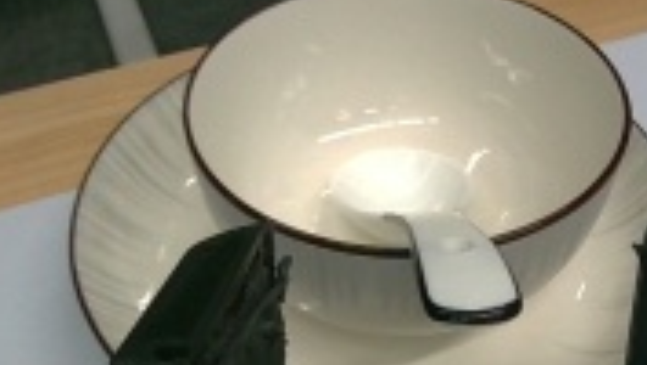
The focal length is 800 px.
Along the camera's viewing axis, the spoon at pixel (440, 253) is 15 cm out.
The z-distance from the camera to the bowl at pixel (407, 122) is 26 cm.
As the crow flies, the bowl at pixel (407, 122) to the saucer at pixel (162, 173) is 8 cm.
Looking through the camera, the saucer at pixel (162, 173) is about 26 cm away.
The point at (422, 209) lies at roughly 24 cm from the camera.
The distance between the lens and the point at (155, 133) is 27 cm.
